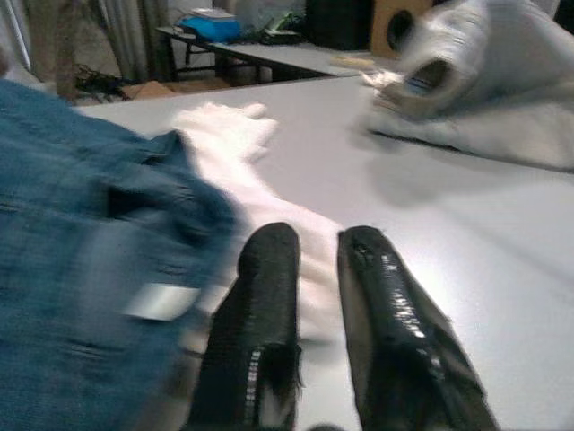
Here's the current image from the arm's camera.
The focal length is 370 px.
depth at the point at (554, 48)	0.404 meters
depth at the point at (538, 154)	0.422 meters
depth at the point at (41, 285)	0.139 meters
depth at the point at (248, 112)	0.574 meters
